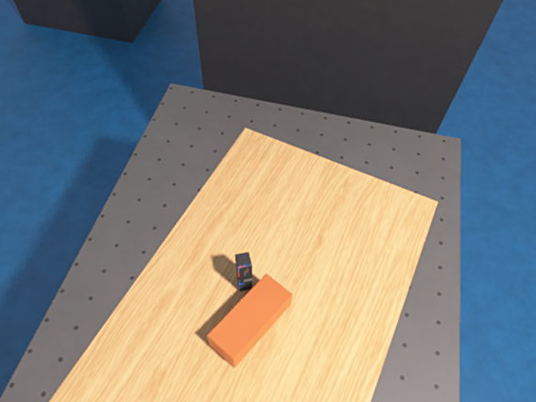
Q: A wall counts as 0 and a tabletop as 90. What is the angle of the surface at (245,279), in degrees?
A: 0 deg
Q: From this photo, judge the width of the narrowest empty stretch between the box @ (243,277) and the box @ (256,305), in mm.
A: 9 mm
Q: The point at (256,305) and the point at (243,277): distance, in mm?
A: 37 mm
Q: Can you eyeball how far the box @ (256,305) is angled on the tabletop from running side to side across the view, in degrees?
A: 49 deg
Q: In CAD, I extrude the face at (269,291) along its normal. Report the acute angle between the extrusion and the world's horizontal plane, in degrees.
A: 90 deg
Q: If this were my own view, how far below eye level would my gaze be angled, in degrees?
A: 55 deg
